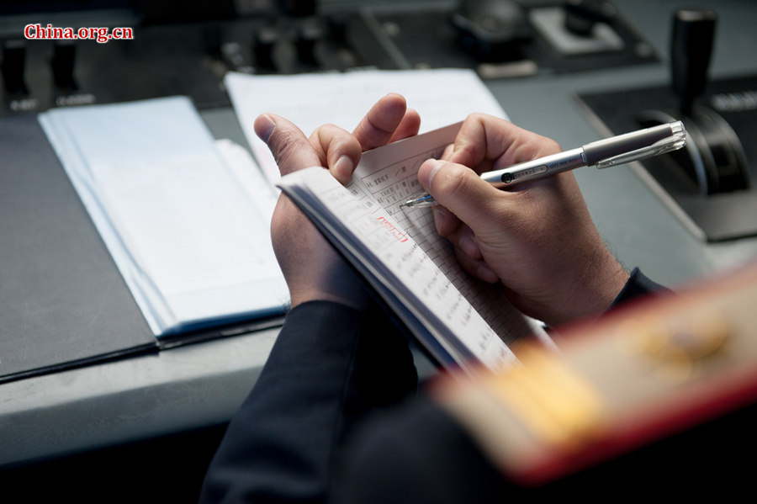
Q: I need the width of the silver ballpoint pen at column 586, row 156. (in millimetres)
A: About 10 mm across.
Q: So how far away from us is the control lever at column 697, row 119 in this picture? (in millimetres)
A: The control lever at column 697, row 119 sits about 774 mm away.
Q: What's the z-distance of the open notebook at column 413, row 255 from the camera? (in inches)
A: It's roughly 20.4 in from the lens.
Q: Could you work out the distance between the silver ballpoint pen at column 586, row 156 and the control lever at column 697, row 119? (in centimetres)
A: The distance is about 23.0 cm.
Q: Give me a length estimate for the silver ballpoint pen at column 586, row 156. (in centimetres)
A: Somewhere around 15.4 cm.
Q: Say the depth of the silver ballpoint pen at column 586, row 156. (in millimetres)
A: I'd say 579 mm.
